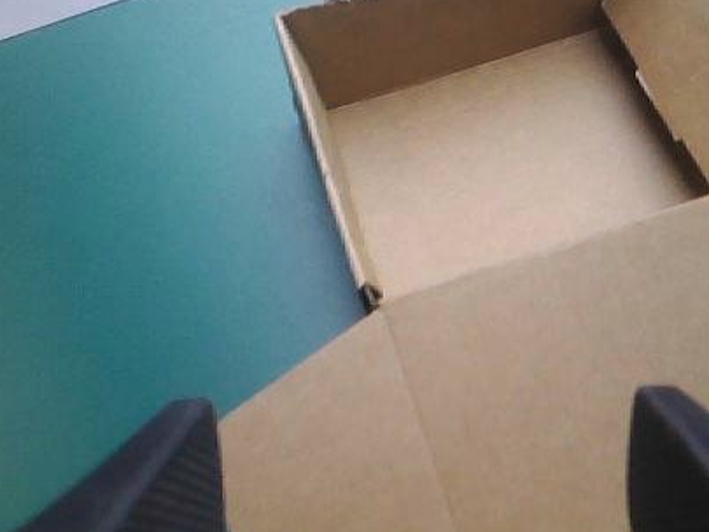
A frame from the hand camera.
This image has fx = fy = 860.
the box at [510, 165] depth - 50.4 cm
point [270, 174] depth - 54.0 cm
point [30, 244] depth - 54.2 cm
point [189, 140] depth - 55.6 cm
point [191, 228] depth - 53.2 cm
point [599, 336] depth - 34.5 cm
